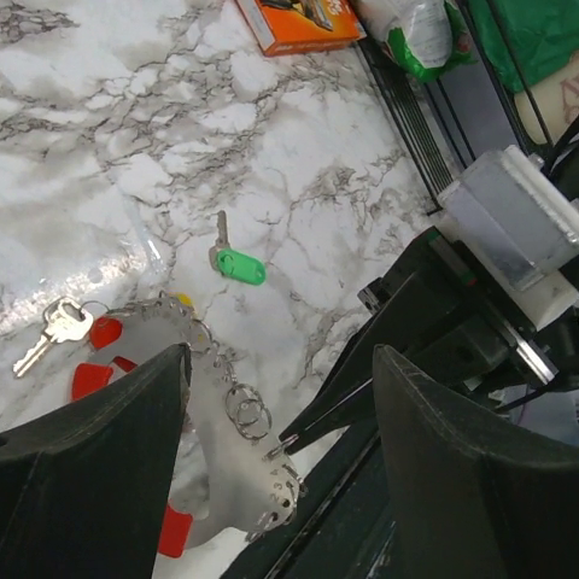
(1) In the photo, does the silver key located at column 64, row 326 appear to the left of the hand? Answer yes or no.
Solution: Yes
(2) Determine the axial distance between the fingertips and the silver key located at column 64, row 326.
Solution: 3.2 in
